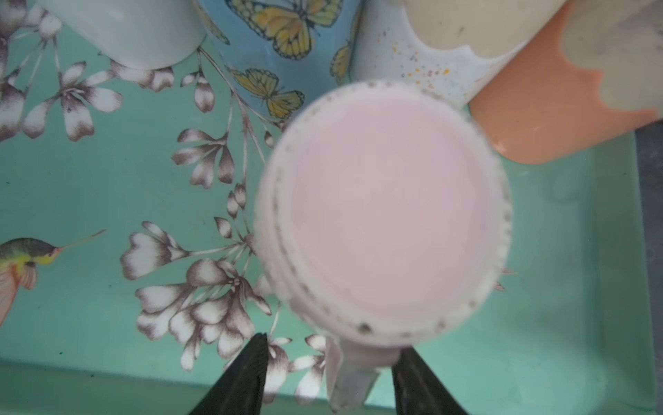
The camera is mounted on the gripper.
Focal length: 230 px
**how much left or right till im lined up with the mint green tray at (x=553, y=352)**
right: 14.6 cm

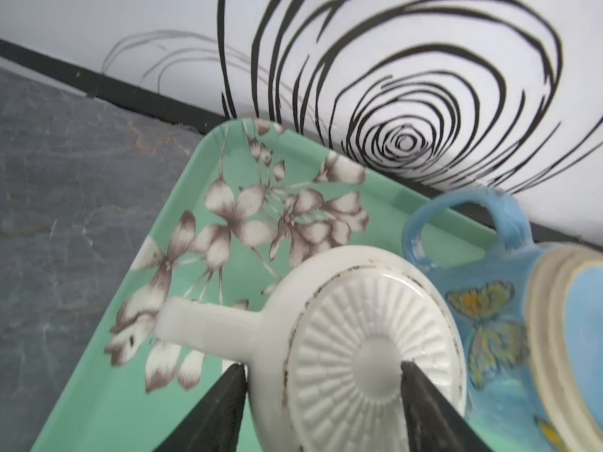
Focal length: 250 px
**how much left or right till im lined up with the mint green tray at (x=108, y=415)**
left: 11.4 cm

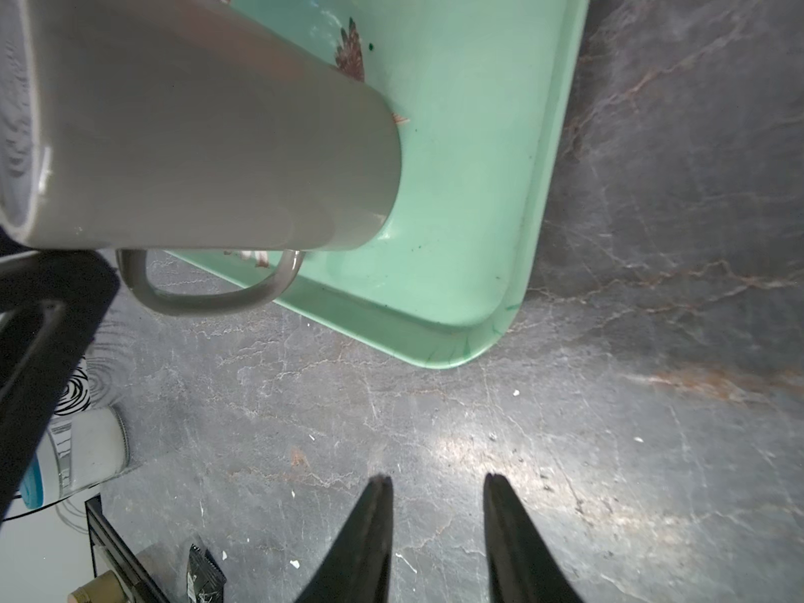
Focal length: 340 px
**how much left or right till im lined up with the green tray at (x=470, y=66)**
right: 1.2 cm

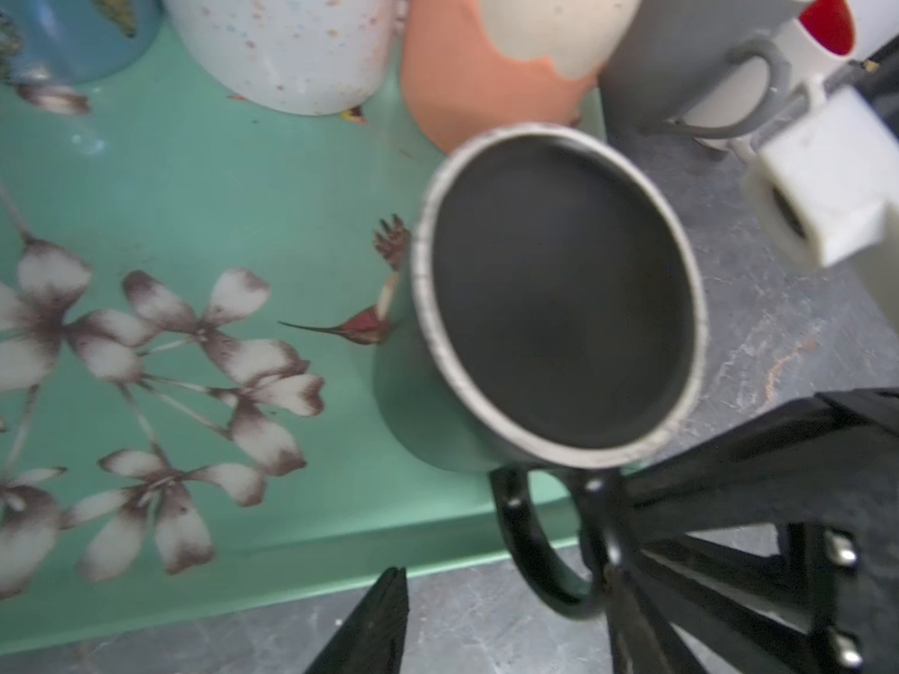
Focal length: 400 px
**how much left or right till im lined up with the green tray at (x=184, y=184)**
left: 12.3 cm

